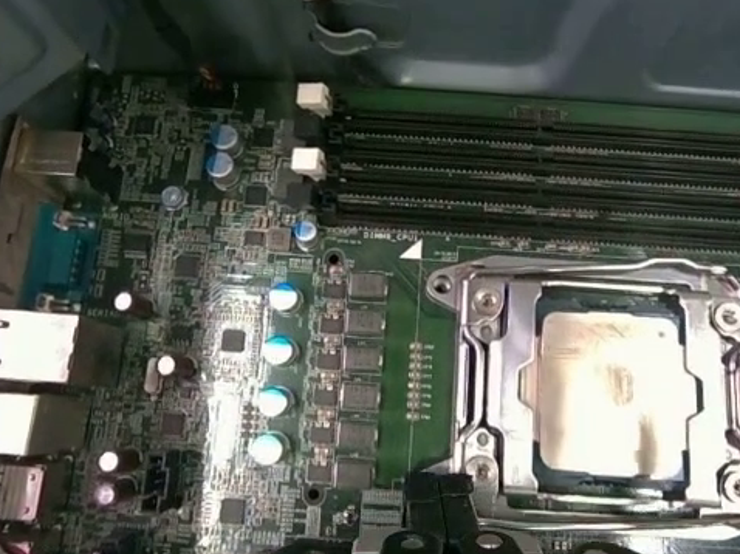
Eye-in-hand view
Operator: What depth would a depth sensor at the camera report for the spot at 678,341 in m? Digits only.
Robot: 0.168
Operator: Estimate the distance that separates the cpu at 609,390 and the green motherboard at 185,353. (Unit: m) Digits only.
Robot: 0.119
Operator: Depth estimate for the cpu at 609,390, please. (Unit: m) Digits only.
Robot: 0.164
Operator: please estimate depth for the spot at 280,104
(Unit: m) Digits only.
Robot: 0.193
Operator: What's the range from the camera to the green motherboard at 185,353 in m? Digits only.
Robot: 0.178
Operator: Now find how far the spot at 483,13 is from the spot at 280,104. (Unit: m) Digits only.
Robot: 0.068
Operator: Let me know the depth of the spot at 276,400. (Unit: m) Digits only.
Robot: 0.166
